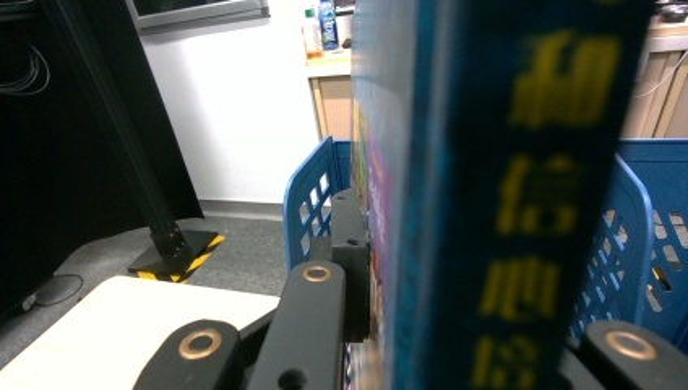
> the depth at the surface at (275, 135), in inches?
I'd say 61.6 inches.
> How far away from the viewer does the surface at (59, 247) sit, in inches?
It's about 57.7 inches away.
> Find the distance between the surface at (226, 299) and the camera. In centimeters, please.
Approximately 50.8 centimeters.
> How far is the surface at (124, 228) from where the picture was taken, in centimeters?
Maybe 159.2 centimeters.
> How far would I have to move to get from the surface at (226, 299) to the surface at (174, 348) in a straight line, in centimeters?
Estimated: 48.3 centimeters.
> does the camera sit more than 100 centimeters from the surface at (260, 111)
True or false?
True
